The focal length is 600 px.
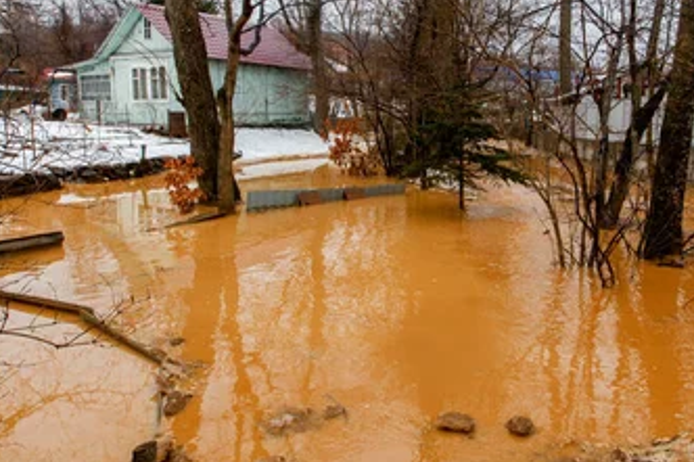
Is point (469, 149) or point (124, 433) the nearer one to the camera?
point (124, 433)

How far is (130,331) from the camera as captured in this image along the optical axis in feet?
17.5

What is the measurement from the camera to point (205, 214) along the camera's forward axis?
10333mm

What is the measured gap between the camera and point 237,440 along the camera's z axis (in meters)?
3.54

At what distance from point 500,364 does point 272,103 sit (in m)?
25.0

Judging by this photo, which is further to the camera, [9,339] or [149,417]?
[9,339]

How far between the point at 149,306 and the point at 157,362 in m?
1.35

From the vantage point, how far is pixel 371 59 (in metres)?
15.9

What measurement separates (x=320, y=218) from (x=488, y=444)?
7.18 meters

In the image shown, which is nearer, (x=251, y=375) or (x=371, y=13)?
(x=251, y=375)

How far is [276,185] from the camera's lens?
15.0m

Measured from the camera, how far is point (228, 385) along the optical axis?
167 inches

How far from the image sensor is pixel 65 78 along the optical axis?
2941 cm

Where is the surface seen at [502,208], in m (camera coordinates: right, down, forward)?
(2.95, -0.44, 10.94)

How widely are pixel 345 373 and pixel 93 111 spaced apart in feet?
93.3

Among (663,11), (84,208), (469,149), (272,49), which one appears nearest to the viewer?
(663,11)

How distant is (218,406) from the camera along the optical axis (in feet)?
13.0

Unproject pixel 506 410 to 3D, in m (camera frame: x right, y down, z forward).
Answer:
(1.00, 1.10, 3.67)

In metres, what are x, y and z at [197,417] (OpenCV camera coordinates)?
(-0.87, 1.10, 3.85)

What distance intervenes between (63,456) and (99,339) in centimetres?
187

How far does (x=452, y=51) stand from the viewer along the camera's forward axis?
33.9 feet

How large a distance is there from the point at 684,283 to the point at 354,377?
399cm

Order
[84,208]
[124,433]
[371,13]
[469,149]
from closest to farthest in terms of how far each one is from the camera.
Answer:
[124,433], [469,149], [84,208], [371,13]
